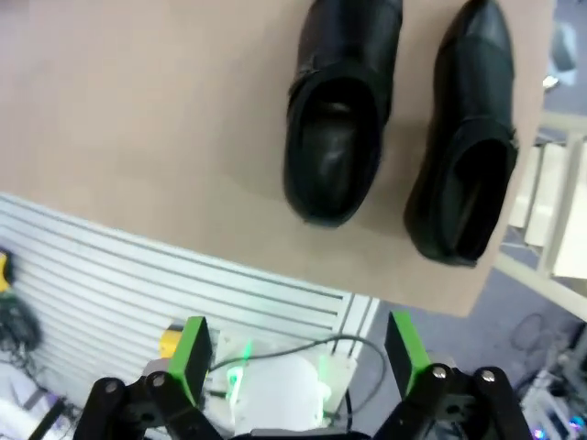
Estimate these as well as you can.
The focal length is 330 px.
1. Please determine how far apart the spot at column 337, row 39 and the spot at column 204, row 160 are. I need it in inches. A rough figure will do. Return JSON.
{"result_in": 7}
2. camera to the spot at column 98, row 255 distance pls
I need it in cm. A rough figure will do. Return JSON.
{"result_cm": 52}
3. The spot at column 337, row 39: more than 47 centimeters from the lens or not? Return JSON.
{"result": false}
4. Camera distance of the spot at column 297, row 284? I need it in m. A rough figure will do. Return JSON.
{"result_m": 0.51}
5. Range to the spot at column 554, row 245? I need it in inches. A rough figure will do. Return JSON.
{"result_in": 23}
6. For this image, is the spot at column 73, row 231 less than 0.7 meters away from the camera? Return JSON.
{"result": true}
